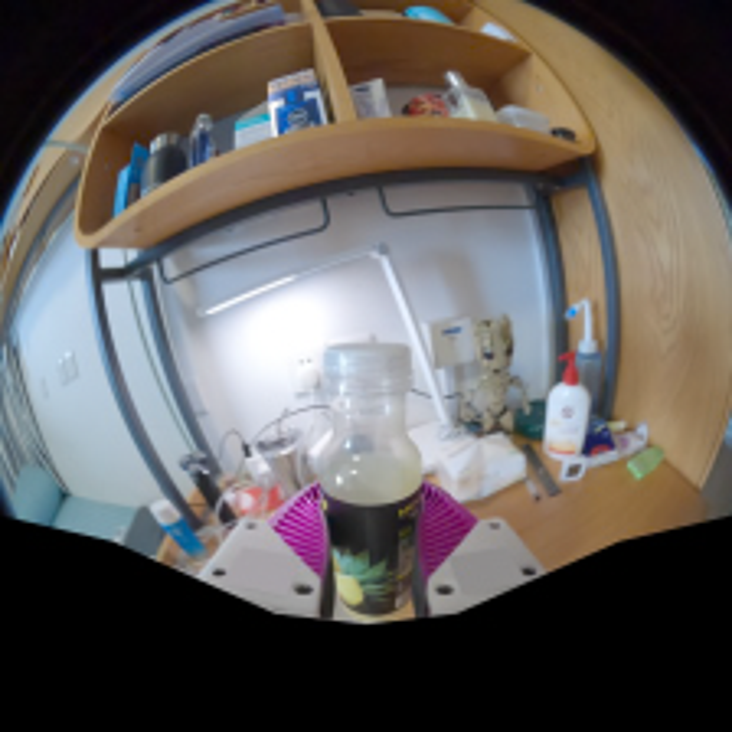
Query: How far away from the viewer does the bottle seen at (370, 491) sit? Measure in cm. A rough figure will do. Number only.
Result: 10
Query: 80 centimetres: is point (544, 292) farther than that from the camera?
Result: no
Query: Measured from the camera, is point (387, 282) farther than point (168, 521)?
Result: yes
Query: is the camera less than 21 centimetres away from point (413, 220)
Result: no
Query: Quick sanity check: point (514, 429) more than 67 centimetres out from the camera?
Result: no
Query: what is distance of point (589, 419) to the camera
Measure in cm. A rough figure will do. Number only.
Result: 41
